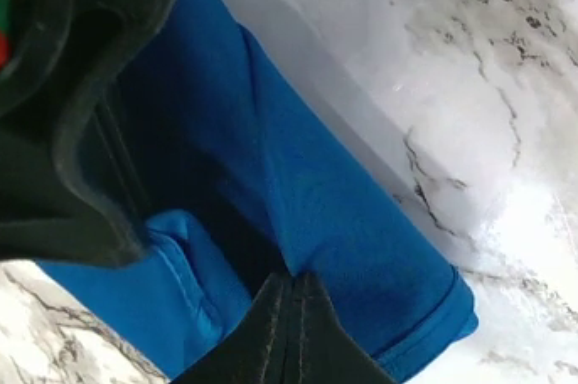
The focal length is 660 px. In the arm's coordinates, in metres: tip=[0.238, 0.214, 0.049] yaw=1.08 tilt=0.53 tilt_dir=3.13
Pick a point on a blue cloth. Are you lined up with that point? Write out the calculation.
Blue cloth: at (230, 149)
Where the gripper would land: (335, 223)
Offset right in the image ≈ -0.023 m
Offset up in the image ≈ 0.024 m
Image right, in the arm's axes = (cos(yaw), sin(yaw)) = (cos(1.08), sin(1.08)) = (0.471, 0.882)
Image up, in the arm's axes = (-sin(yaw), cos(yaw)) = (-0.882, 0.471)
Move = offset right · image right + offset up · image up = -0.023 · (0.471, 0.882) + 0.024 · (-0.882, 0.471) = (-0.032, -0.009) m
New position = tip + move = (0.238, 0.214) + (-0.032, -0.009) = (0.206, 0.205) m
Distance to move = √((-0.032)² + (-0.009)²) = 0.033 m
Lined up (within 0.02 m)? 0.033 ≥ 0.02, so no
